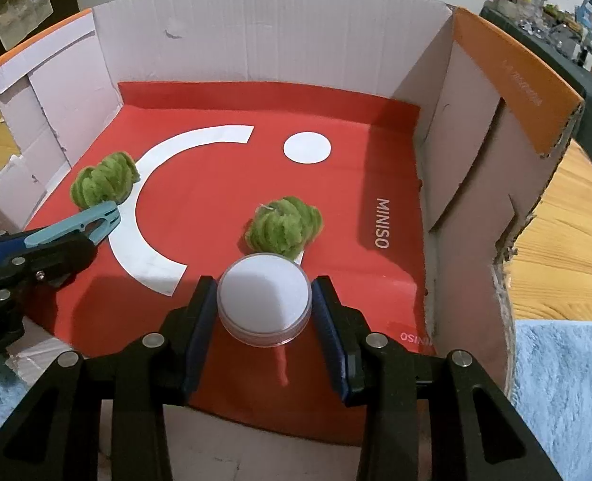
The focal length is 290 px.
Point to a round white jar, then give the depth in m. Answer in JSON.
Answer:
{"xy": [264, 297], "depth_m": 0.116}

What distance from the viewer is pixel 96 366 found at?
0.064 meters

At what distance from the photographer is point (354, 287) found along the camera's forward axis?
138 mm

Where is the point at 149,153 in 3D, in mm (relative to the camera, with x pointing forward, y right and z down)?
(188, -107, -63)

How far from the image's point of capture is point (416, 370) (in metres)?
0.074

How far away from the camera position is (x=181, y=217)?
0.523 feet

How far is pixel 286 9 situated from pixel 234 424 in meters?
0.229

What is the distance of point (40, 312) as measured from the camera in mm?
114

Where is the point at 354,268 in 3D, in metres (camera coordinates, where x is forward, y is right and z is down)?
(0.144, 0.029, 0.014)

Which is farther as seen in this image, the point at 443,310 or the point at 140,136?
the point at 140,136

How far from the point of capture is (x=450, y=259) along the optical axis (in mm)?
133

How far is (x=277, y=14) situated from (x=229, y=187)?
0.121 m

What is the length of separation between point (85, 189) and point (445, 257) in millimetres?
203

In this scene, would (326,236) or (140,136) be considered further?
(140,136)

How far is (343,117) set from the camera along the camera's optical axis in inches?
7.98

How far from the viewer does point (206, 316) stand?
0.096 meters

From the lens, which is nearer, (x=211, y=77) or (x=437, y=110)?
(x=437, y=110)

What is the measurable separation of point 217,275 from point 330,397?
0.257ft
